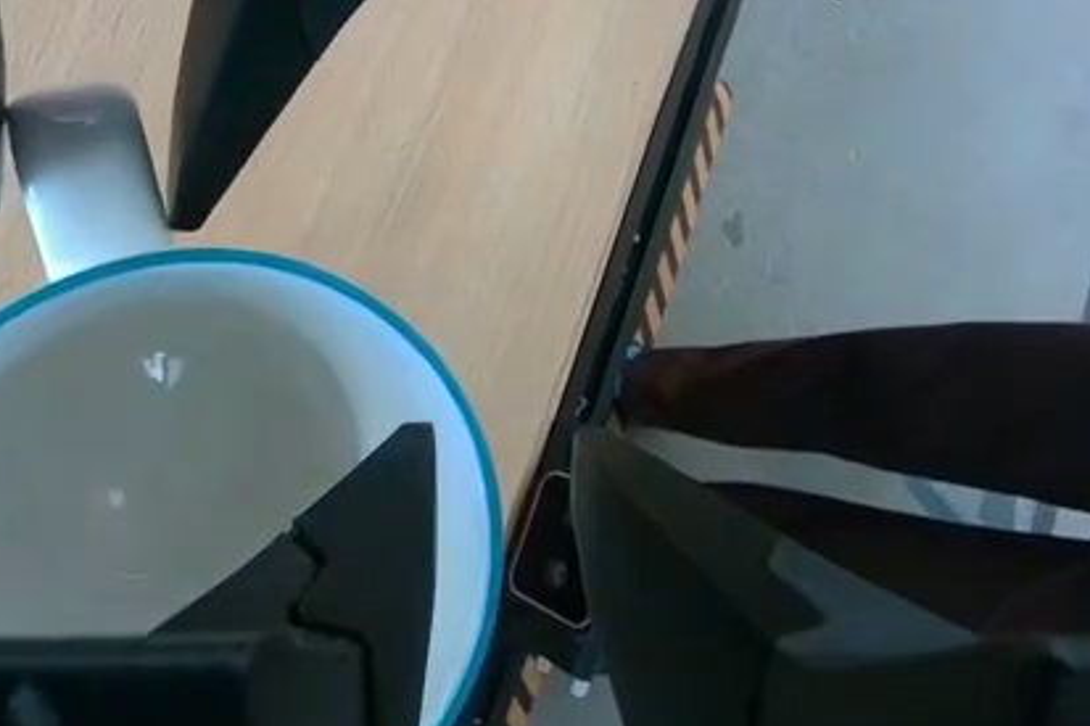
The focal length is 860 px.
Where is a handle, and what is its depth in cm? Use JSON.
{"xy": [72, 128], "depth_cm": 11.5}
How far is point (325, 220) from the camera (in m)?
0.227
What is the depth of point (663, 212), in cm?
32.4
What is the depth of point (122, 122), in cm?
11.8
